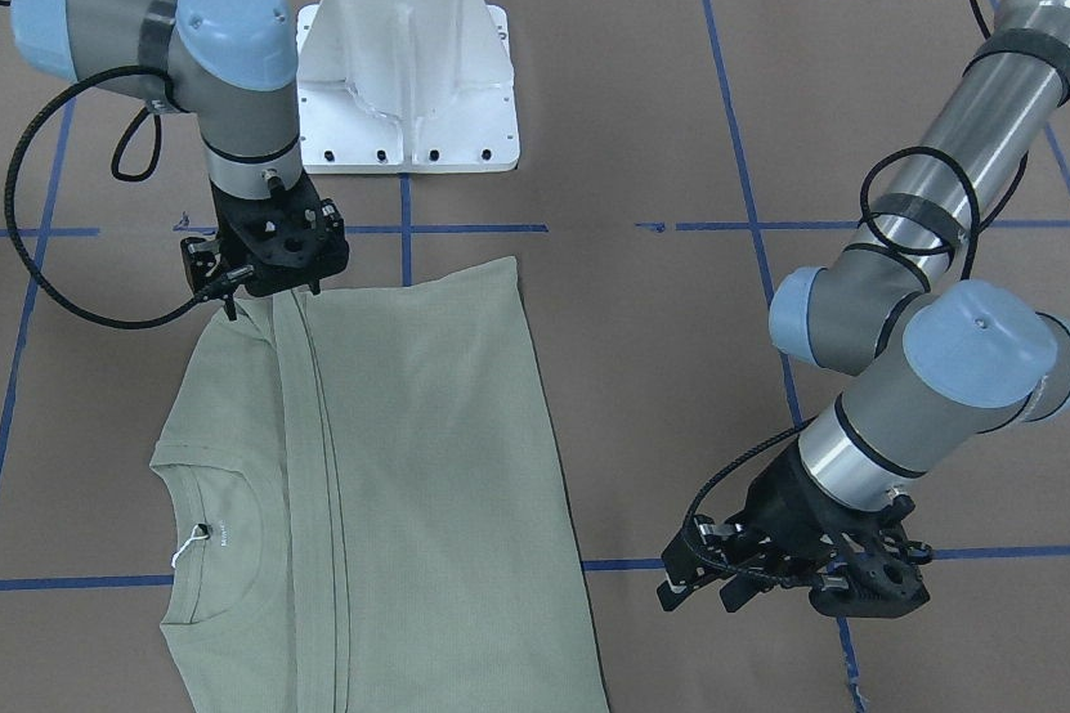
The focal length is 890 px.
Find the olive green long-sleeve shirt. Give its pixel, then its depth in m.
(376, 570), 0.825 m
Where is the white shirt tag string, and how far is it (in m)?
(193, 536), 0.835 m
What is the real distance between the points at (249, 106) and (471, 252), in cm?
40.3
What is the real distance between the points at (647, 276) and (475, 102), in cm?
30.4
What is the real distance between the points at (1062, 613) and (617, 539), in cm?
42.9
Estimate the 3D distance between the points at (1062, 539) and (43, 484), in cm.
99.7
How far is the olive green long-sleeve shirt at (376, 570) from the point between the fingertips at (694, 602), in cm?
28.7
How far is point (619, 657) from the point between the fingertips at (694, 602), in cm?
10.2
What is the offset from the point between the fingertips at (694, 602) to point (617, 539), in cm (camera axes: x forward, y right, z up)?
11.1, -4.6, 4.2
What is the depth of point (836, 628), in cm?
83.2
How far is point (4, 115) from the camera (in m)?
1.03
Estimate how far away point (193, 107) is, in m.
0.63
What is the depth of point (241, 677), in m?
0.78
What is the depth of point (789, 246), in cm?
101.7
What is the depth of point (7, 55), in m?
1.08
